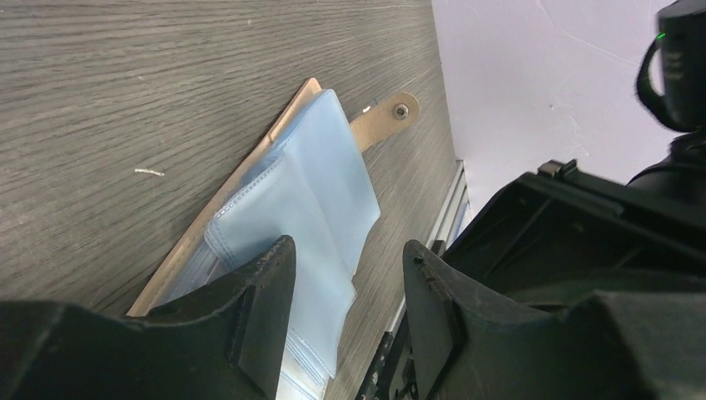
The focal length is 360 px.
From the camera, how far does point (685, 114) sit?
0.17 metres

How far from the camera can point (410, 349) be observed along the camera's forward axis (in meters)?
0.29

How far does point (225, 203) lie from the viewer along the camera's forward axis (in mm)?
135

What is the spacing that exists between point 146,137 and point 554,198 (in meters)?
0.16

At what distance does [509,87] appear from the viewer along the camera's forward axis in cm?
48.9

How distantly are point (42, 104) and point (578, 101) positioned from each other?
54.3 centimetres

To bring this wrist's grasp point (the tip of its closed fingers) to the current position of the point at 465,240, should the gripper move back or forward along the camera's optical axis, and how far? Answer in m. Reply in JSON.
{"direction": "forward", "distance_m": 0.029}

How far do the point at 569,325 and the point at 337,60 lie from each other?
215 millimetres

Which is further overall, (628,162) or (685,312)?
(628,162)

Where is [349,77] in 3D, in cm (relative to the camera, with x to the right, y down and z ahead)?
(-0.2, -8.3, 23.9)

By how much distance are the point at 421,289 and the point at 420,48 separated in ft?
1.16

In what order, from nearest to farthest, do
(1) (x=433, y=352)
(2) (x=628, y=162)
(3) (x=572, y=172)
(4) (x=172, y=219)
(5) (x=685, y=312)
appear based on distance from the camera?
(5) (x=685, y=312)
(1) (x=433, y=352)
(4) (x=172, y=219)
(3) (x=572, y=172)
(2) (x=628, y=162)

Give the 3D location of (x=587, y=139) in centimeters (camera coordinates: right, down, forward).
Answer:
(32.0, -8.5, 48.6)

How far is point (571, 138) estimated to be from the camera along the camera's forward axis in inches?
19.37

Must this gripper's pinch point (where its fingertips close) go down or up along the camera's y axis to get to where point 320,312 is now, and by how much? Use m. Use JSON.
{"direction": "down", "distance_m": 0.035}

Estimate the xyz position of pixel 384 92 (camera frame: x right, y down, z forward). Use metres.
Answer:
(0.026, -0.089, 0.292)

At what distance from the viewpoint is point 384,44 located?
0.974ft

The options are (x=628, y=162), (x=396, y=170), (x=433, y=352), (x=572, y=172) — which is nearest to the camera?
(x=433, y=352)

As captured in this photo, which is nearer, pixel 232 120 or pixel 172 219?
pixel 172 219

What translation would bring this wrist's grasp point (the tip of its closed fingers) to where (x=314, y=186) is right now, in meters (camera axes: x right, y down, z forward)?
(-0.017, -0.026, 0.031)

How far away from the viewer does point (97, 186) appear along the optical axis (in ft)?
0.33

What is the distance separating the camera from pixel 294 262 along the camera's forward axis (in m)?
0.15

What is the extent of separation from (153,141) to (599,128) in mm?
537

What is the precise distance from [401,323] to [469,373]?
244mm

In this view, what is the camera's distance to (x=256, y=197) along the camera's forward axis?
0.472 feet

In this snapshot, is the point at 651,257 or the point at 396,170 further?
the point at 396,170

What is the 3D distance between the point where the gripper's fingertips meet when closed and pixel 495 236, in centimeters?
7.6
